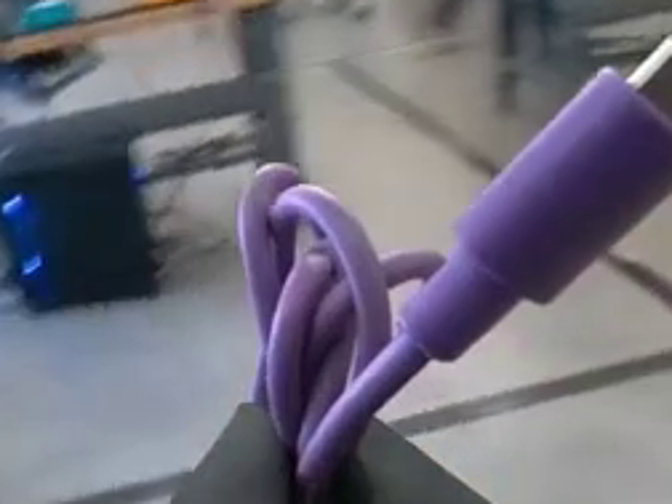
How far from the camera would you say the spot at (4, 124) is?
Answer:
approx. 317.5 centimetres
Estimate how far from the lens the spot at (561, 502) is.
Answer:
approx. 186.3 centimetres
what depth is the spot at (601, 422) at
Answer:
approx. 210.6 centimetres
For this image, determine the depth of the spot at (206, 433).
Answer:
approx. 218.6 centimetres
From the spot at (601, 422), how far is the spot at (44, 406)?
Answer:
approx. 146.4 centimetres
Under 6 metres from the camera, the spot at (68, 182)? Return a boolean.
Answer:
true
